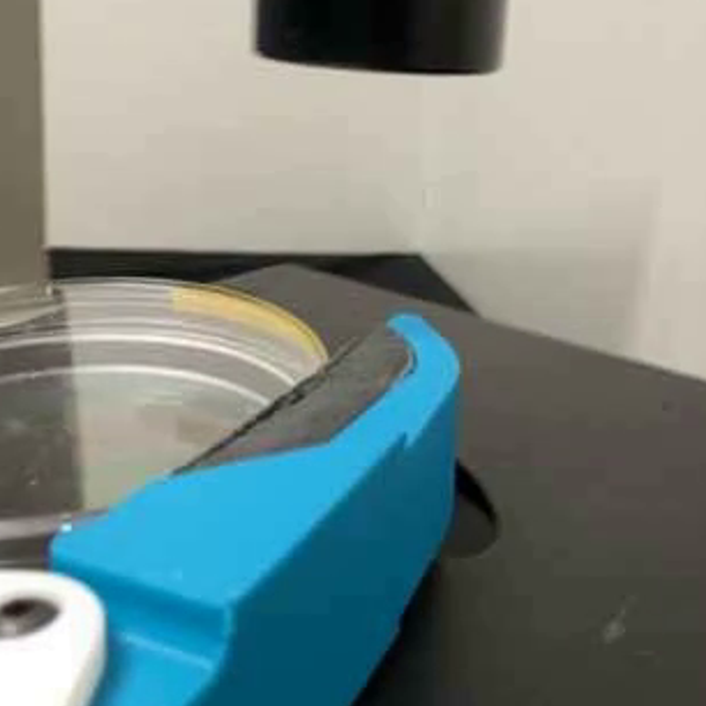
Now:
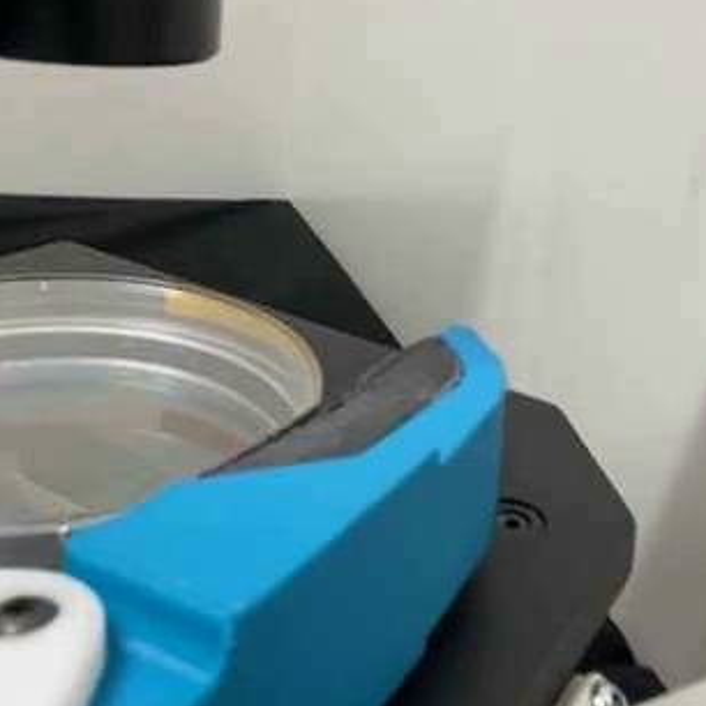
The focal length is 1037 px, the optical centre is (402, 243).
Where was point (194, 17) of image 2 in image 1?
[484, 25]
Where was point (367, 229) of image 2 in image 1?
[509, 278]
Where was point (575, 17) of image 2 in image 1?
out of view
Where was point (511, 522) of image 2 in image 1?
out of view
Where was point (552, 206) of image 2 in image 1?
out of view
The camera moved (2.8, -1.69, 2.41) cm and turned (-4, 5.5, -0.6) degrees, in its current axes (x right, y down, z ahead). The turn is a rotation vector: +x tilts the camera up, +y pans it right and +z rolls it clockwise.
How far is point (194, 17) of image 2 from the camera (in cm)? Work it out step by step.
Match in image 1: (484, 25)
Lens distortion: small
Corrected for the turn = (484, 25) rotated by (4, -5.5, 0.6) degrees = (387, -51)
Parallax in x = 387 - 194 = 193 px
Pixels from centre = 387 - 402 = -15 px
Depth = (focal length * move right - pixels from centre * move ahead) / parallax = (1037 * 2.8 - (-15) * 2.41) / 193 = (2903.6 - (-36.15)) / 193 = 2939.75 / 193 = 15.2 cm
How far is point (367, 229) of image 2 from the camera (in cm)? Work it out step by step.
Match in image 1: (509, 278)
Lens distortion: small
Corrected for the turn = (509, 278) rotated by (4, -5.5, 0.6) degrees = (409, 206)
Parallax in x = 409 - 367 = 42 px
Pixels from centre = 409 - 402 = 7 px
Depth = (focal length * move right - pixels from centre * move ahead) / parallax = (1037 * 2.8 - 7 * 2.41) / 42 = (2903.6 - 16.87) / 42 = 2886.73 / 42 = 68.7 cm
